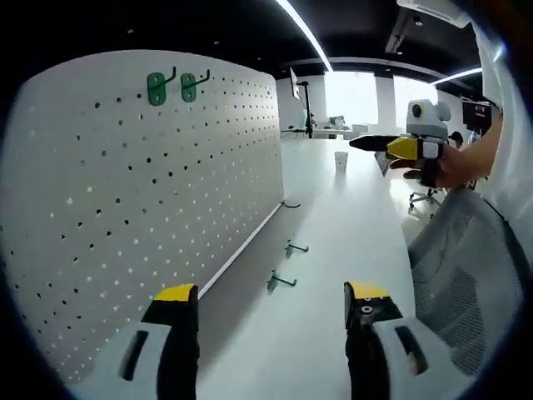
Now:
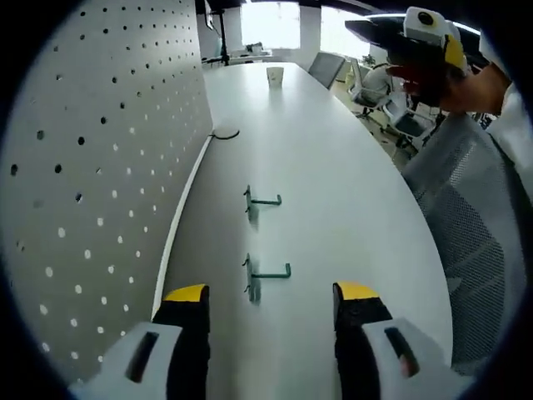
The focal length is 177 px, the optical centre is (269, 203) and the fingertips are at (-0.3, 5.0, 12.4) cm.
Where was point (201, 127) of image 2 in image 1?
[272, 188]
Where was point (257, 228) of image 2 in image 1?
[288, 260]
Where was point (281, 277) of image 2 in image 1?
[289, 283]
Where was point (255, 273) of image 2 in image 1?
[275, 276]
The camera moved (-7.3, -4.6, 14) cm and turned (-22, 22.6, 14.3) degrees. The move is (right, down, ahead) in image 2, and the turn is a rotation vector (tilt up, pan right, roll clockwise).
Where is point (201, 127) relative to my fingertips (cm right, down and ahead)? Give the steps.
Match in image 1: (272, 188)
Lens distortion: too large to triangulate
Depth by eye ≈ 27.7 cm
Right of the camera ≈ -12.0 cm
Down from the camera ≈ -13.5 cm
Offset = (right, down, depth) - fingertips = (-12.0, -13.5, 27.7) - (-0.3, 5.0, 12.4) = (-11.7, -18.5, 15.3) cm
Between the fingers? no
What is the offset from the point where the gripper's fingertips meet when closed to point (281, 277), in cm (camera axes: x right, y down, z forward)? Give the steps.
Match in image 1: (289, 283)
Lens distortion: small
With the camera's turn undone = (289, 283) rotated by (22, -22.6, -14.3) degrees = (229, 213)
Disparity in y = 213 - 277 = -64 px
Pixels from centre = 213 - 203 = 10 px
Depth = (focal length * move down - pixels from centre * move ahead) / disparity = (177 * (-4.6) - 10 * 14) / (-64) = (-814.2 - 140) / (-64) = -954.2 / (-64) = 14.9 cm
Right of the camera ≈ 1.1 cm
Down from the camera ≈ 6.6 cm
Offset = (right, down, depth) - fingertips = (1.1, 6.6, 14.9) - (-0.3, 5.0, 12.4) = (1.4, 1.6, 2.5) cm
Between the fingers? no
